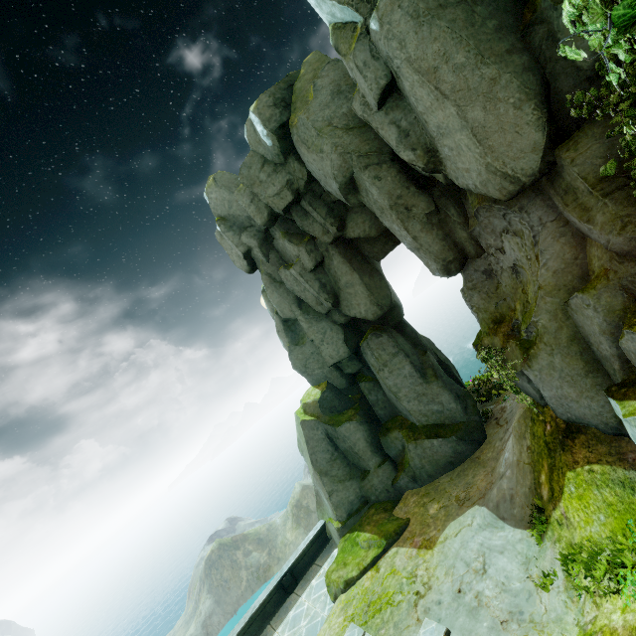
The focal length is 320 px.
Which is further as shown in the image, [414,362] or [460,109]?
[414,362]

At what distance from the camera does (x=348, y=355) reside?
55.3ft

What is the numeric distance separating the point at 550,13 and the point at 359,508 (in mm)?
17851

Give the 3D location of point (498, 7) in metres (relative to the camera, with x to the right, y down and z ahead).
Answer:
(3.44, -5.92, 6.06)

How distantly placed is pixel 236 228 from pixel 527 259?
573 inches

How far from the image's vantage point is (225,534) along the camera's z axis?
60.0 m

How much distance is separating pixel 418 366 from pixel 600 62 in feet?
39.4

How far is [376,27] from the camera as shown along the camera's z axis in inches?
261

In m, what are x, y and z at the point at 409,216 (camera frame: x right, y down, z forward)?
(2.91, -3.23, 10.08)

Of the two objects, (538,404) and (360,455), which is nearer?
(538,404)

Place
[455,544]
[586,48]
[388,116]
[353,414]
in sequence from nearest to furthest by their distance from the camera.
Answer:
[586,48], [388,116], [455,544], [353,414]

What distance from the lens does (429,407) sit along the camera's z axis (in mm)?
14742

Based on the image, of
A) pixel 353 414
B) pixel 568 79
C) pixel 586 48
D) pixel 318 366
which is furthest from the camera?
pixel 318 366

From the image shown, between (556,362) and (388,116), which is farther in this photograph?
(388,116)

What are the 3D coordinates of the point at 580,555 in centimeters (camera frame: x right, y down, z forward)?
(529, 477, 640)

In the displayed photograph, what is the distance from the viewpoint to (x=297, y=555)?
16031 mm

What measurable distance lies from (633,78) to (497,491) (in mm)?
10673

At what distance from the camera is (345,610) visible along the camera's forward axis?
35.8 feet

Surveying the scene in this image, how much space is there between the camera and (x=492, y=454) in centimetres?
1239

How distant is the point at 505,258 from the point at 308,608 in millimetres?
15639

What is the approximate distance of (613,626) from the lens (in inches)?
213

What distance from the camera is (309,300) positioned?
1664cm

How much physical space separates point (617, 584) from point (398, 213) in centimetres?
976
